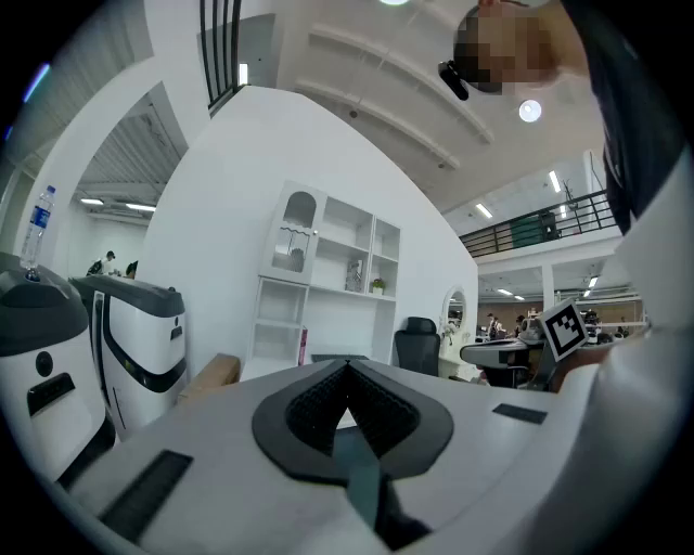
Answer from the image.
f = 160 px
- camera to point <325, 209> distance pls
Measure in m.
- 1.333 m.
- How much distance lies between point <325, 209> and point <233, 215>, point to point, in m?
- 0.782 m.
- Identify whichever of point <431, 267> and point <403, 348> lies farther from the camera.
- Point <431, 267>.
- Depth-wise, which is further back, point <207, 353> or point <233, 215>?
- Point <233, 215>.
